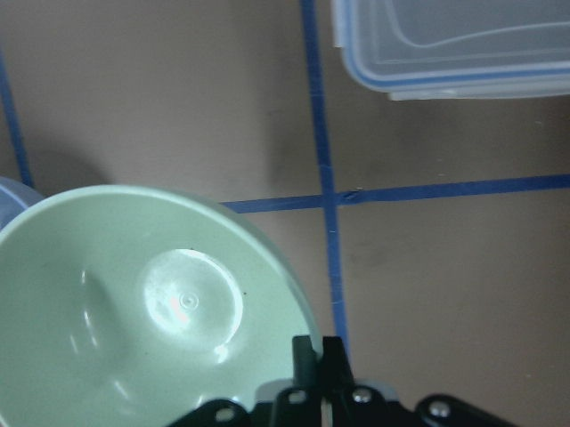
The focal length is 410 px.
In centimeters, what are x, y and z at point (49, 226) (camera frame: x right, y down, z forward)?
(-8.5, 0.5, 14.7)

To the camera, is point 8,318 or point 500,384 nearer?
point 8,318

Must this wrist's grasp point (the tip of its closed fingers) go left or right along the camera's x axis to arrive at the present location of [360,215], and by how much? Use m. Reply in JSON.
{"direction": "right", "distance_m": 0.043}

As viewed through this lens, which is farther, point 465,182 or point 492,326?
point 492,326

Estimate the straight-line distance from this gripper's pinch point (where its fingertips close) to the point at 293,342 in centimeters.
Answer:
1.6

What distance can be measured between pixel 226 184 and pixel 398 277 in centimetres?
15.0

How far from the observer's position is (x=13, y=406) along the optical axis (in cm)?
15.1

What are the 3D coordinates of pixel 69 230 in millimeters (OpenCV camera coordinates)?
(-81, 7, 155)

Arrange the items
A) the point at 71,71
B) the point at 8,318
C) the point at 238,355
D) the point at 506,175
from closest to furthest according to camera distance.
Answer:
1. the point at 8,318
2. the point at 238,355
3. the point at 506,175
4. the point at 71,71

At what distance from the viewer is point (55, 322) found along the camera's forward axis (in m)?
0.169

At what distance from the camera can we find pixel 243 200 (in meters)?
0.321

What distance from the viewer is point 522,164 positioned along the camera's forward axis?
287 millimetres

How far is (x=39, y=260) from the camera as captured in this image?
0.510ft

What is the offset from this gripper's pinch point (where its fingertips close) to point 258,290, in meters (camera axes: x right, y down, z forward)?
(-0.024, -0.025, 0.015)

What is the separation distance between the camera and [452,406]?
10.4cm

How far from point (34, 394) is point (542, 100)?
0.327m

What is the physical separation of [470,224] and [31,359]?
276 mm

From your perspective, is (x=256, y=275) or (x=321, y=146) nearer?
(x=256, y=275)

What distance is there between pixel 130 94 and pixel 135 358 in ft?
0.674

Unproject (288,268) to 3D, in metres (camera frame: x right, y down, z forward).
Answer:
(0.000, 0.020, 0.150)

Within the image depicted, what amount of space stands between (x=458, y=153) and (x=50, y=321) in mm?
264

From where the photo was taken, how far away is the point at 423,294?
0.317 m

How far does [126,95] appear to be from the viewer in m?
0.312

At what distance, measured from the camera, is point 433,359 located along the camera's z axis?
1.083 feet

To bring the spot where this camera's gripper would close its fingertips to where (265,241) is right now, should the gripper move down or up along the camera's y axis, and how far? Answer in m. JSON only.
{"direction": "up", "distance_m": 0.047}

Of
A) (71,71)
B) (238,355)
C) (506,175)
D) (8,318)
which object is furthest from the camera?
(71,71)

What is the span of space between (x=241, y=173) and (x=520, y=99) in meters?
0.201
